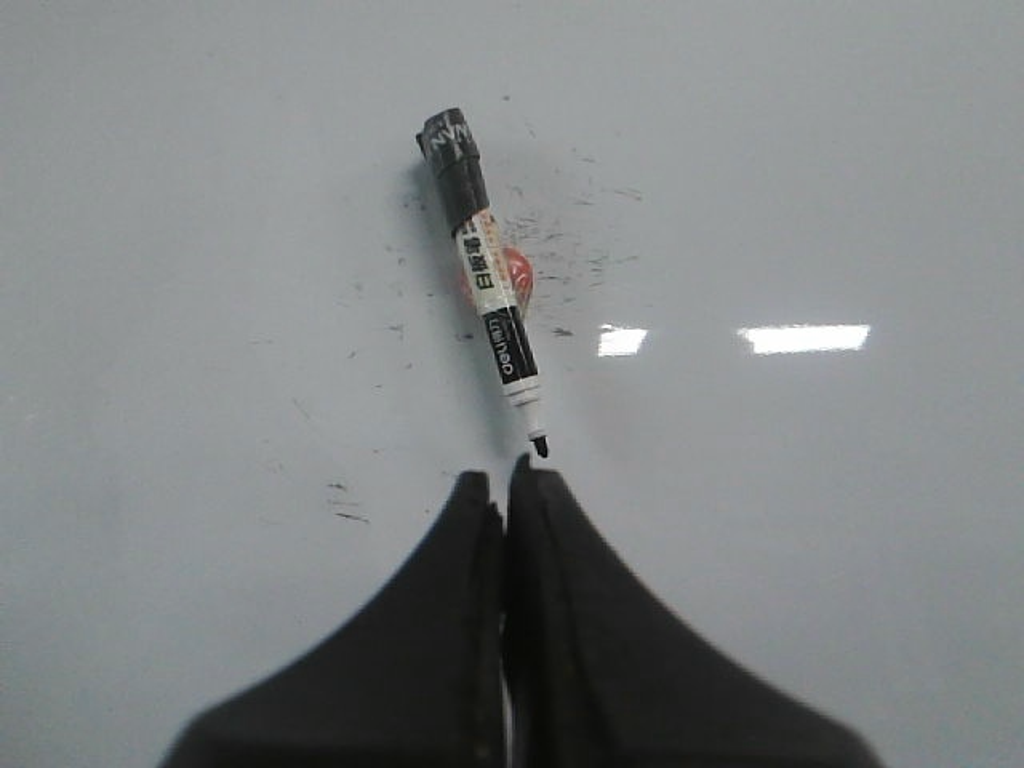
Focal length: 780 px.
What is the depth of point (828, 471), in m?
0.317
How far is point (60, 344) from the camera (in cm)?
33.1
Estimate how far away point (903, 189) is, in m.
0.320
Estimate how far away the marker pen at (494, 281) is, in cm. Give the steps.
Real size ~ 12.1 cm
Edges: (437, 115), (540, 413)
Size in pixels = sqrt((540 - 437)**2 + (413 - 115)**2) = 315 px
Depth = focal length * real size / size in pixels = 780 * 12.1 / 315 = 30.0 cm
